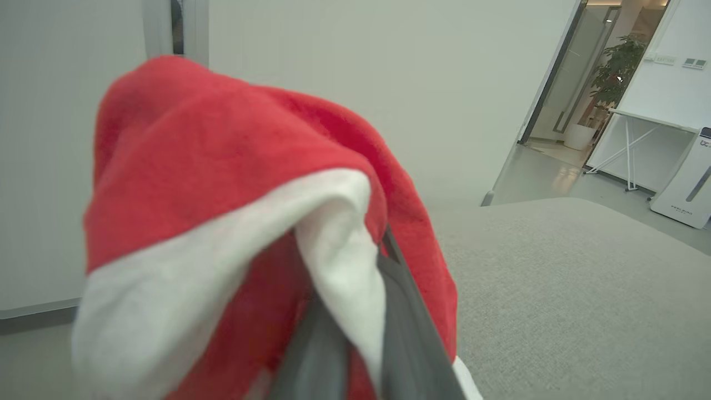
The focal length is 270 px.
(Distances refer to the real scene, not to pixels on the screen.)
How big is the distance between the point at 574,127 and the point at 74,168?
491.1cm

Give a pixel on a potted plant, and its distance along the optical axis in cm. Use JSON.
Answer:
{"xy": [611, 78], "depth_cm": 327.8}

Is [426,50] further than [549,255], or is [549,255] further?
[426,50]

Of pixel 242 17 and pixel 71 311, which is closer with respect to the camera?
pixel 242 17

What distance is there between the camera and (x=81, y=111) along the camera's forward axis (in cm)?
37.7

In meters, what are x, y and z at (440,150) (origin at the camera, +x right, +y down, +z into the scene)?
(0.246, -0.140, 0.781)

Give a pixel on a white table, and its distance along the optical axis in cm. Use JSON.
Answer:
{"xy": [649, 123], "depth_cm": 249.5}

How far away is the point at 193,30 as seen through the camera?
403 millimetres

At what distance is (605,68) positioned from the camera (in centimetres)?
330.2

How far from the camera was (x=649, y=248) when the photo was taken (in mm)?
495

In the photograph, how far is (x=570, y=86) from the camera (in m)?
3.470

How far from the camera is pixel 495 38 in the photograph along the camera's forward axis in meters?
0.678

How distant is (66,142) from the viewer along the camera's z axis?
15.10 inches

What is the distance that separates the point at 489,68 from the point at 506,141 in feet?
0.950

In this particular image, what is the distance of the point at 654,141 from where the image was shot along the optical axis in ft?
8.143

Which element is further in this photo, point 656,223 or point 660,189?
point 660,189

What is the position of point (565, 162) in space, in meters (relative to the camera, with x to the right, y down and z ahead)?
(2.542, -0.450, 3.234)

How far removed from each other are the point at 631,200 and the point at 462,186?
267.5cm

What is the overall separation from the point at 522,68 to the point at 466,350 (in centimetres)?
84.8
